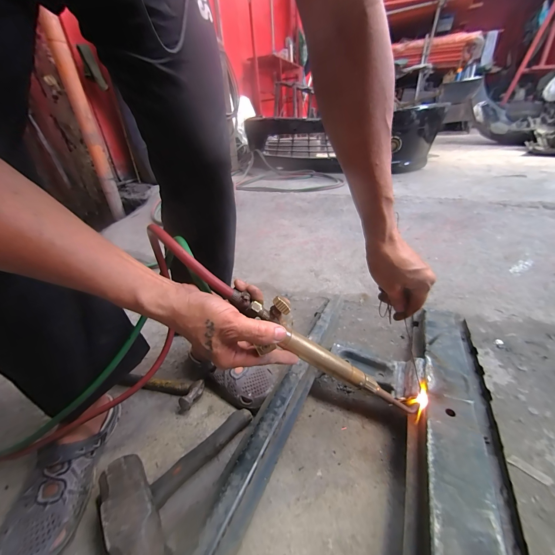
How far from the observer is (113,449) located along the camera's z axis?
0.478 m

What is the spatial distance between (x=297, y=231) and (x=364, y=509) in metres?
0.948

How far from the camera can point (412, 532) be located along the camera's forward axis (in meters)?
0.310

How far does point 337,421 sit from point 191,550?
29.9 cm

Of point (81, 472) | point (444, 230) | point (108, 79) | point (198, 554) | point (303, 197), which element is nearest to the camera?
point (198, 554)

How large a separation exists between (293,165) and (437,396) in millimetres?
1888

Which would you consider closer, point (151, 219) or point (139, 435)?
point (139, 435)

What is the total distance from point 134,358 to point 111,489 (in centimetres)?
19.7

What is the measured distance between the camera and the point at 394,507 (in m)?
0.383

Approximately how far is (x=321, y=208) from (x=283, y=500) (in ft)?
3.608

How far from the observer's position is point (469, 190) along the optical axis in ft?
4.084

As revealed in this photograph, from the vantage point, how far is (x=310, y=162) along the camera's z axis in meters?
1.891

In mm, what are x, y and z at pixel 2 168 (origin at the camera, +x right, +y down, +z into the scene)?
(-230, -91, 209)

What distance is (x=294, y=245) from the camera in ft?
3.507

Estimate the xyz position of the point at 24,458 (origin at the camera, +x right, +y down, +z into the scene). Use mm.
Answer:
(-474, 340, 469)

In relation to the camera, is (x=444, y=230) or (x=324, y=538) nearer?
(x=324, y=538)

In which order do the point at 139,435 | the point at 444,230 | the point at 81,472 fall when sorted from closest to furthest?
the point at 81,472, the point at 139,435, the point at 444,230

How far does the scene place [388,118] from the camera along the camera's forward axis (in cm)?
28.3

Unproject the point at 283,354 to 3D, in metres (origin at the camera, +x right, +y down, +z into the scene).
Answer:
(0.008, 0.092, 0.299)

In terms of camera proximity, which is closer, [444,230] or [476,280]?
[476,280]

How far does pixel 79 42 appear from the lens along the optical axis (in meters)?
1.365

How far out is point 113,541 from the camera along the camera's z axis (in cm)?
32.8

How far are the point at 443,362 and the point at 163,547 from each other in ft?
1.741
